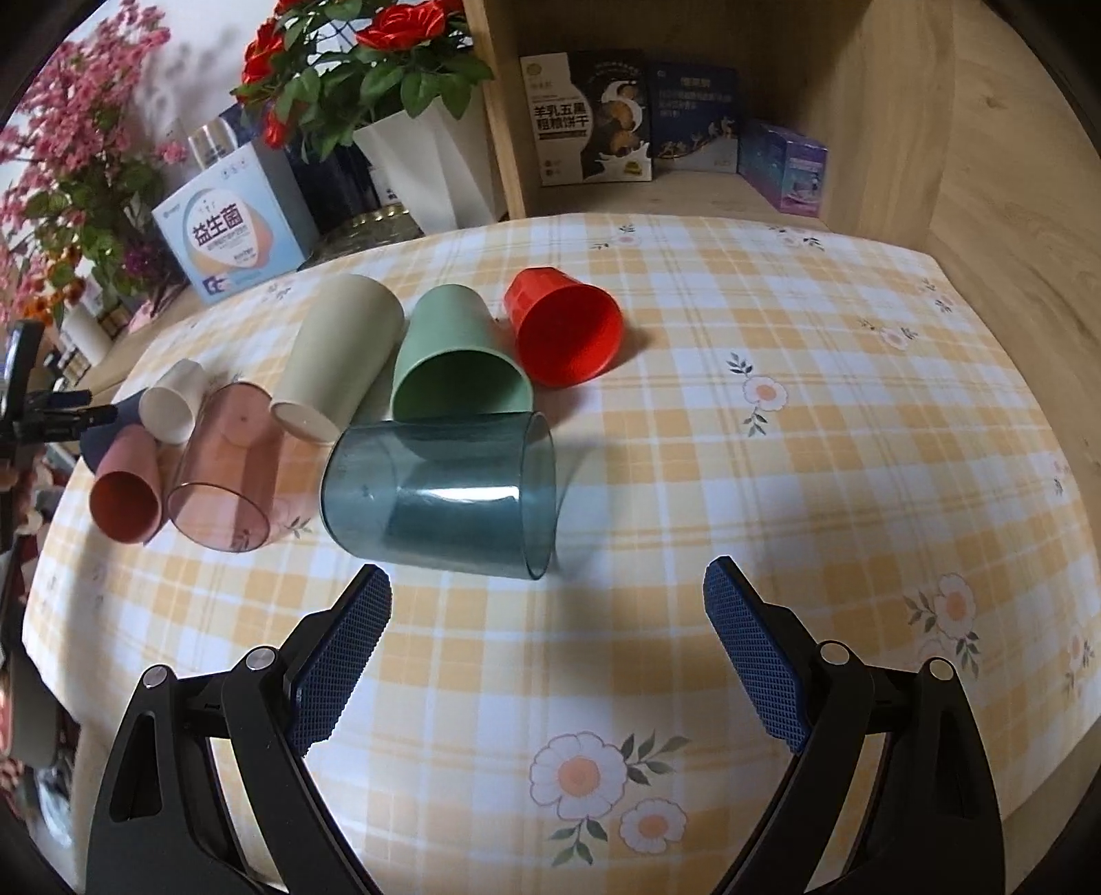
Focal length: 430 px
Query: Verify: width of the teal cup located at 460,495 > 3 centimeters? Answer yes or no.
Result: yes
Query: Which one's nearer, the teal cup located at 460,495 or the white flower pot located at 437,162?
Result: the teal cup
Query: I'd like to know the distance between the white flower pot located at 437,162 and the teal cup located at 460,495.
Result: 0.418 meters
